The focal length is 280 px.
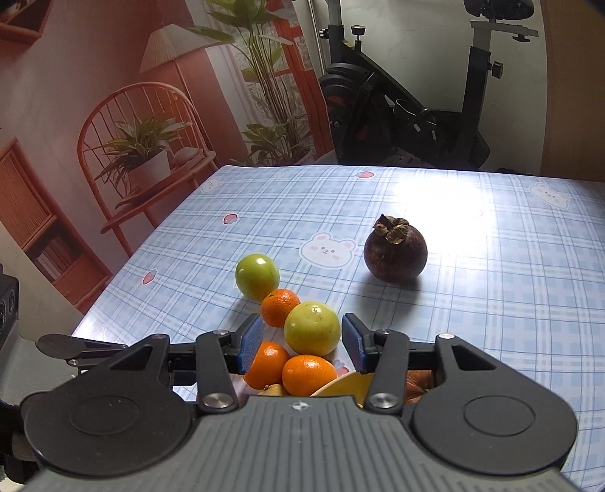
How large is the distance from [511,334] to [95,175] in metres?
0.994

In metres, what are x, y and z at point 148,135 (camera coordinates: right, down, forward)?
(-0.475, -0.356, 0.742)

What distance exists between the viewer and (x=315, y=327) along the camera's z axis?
0.213m

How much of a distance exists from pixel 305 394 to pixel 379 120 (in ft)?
3.560

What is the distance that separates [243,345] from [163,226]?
0.487 meters

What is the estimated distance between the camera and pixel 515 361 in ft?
0.543

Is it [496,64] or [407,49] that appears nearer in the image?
[496,64]

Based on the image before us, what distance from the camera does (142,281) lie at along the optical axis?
1.287 ft

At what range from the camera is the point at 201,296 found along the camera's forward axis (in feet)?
1.090

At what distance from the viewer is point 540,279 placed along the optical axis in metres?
0.203

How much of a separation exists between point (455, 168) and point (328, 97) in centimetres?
62.5

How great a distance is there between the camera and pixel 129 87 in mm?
632

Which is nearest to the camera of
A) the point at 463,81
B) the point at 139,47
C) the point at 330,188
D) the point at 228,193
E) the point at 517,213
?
the point at 517,213

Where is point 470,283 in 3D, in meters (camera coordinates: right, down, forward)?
(0.163, 0.033, 0.234)

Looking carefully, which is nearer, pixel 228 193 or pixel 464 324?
pixel 464 324

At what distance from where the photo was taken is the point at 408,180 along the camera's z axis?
384 mm

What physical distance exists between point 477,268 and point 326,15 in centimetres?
138.6

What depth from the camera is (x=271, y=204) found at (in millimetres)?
437

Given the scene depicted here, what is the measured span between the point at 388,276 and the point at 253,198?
30.0 centimetres

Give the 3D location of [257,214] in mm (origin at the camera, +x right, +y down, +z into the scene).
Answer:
(-66, -54, 429)

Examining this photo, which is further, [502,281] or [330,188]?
[330,188]

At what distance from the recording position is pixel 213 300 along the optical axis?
0.320 meters

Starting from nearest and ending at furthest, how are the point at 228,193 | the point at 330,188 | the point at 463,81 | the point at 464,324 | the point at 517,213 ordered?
the point at 464,324
the point at 517,213
the point at 330,188
the point at 228,193
the point at 463,81
